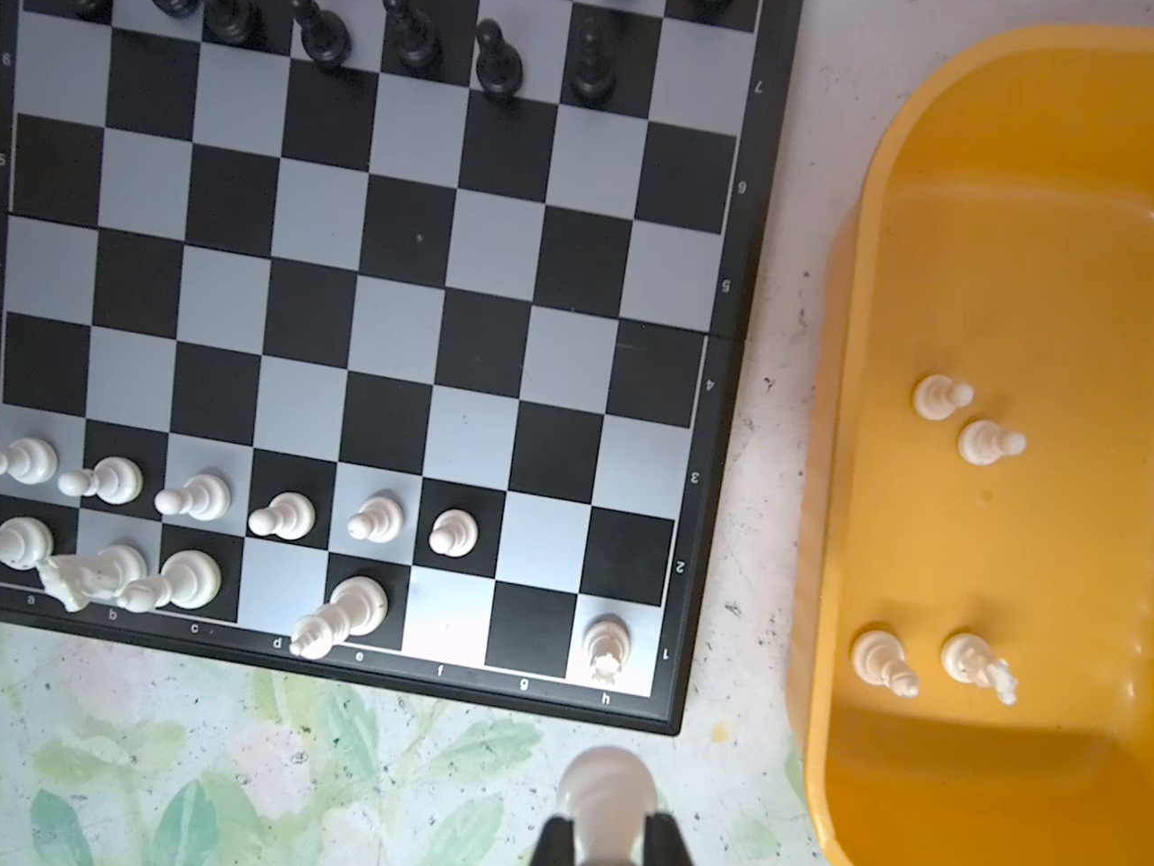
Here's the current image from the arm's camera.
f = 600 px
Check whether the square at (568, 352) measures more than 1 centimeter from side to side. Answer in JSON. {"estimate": true}
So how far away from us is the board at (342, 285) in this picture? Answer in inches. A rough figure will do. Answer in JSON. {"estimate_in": 9}
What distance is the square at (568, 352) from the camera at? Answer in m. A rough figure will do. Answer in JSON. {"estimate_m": 0.22}
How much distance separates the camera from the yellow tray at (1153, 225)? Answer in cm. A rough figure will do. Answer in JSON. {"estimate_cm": 22}
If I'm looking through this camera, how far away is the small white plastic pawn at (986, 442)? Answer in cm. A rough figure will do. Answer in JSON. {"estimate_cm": 23}
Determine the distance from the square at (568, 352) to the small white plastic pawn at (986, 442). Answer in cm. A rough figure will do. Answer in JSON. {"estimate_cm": 16}
